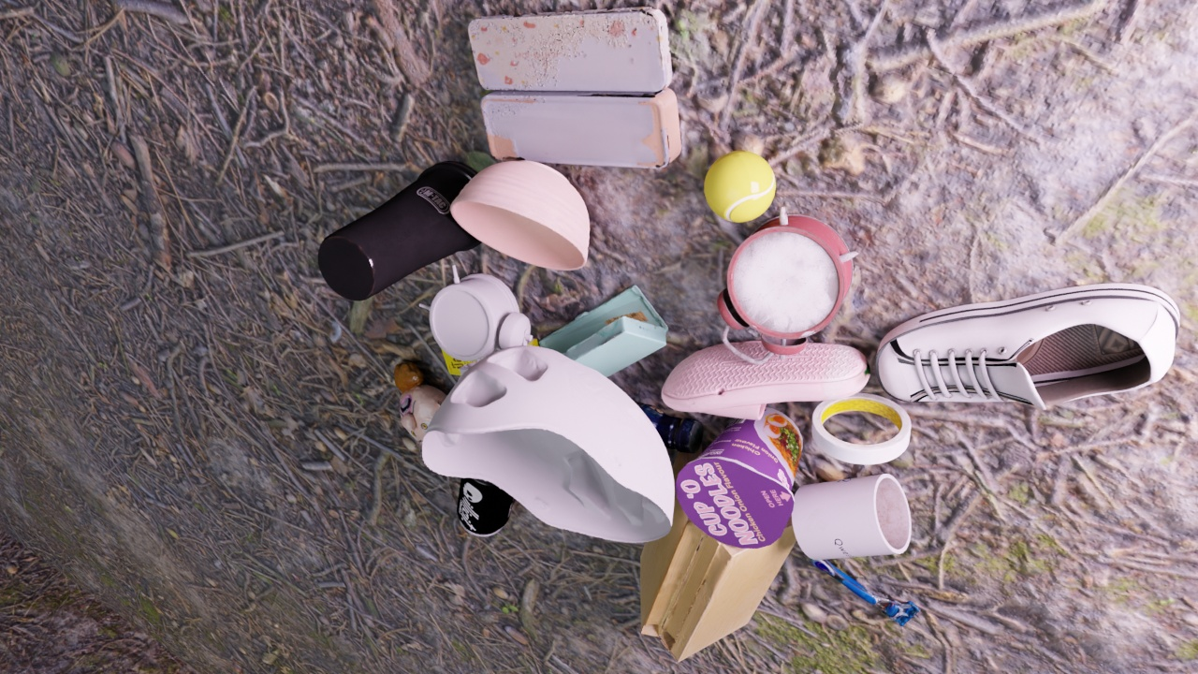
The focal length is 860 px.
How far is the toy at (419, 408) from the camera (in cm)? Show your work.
Edges: (418, 366), (418, 446)
Actual span across the line of sight ≈ 11.4 cm
Span in pixels = 446 − 366 = 80 px
Depth = focal length × actual span / span in pixels = 860 × 11.4 / 80 = 122.5 cm
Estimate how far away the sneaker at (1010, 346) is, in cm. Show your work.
Edges: (877, 376), (1178, 326)
Actual span across the line of sight ≈ 26.4 cm
Span in pixels = √((1178 − 877)² + (376 − 326)²) = 305 px
Depth = focal length × actual span / span in pixels = 860 × 26.4 / 305 = 74.4 cm
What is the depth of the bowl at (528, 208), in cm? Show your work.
Edges: (451, 214), (589, 215)
Actual span across the line of sight ≈ 14.5 cm
Span in pixels = √((589 − 451)² + (215 − 214)²) = 138 px
Depth = focal length × actual span / span in pixels = 860 × 14.5 / 138 = 90.4 cm
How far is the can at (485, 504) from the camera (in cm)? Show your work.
Edges: (483, 481), (483, 537)
Actual span across the line of sight ≈ 8.0 cm
Span in pixels = 537 − 481 = 56 px
Depth = focal length × actual span / span in pixels = 860 × 8.0 / 56 = 122.9 cm
